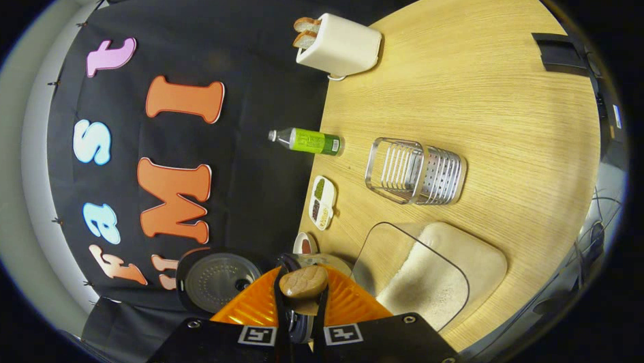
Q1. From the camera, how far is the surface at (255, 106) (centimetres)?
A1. ~71.9 centimetres

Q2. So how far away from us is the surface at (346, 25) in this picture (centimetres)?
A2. ~35.2 centimetres

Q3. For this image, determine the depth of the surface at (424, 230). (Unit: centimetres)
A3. ~29.2 centimetres

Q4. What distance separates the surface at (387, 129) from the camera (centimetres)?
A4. ~42.4 centimetres

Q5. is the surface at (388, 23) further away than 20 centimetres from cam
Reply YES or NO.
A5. YES

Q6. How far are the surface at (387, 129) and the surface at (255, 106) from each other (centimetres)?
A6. ~51.3 centimetres

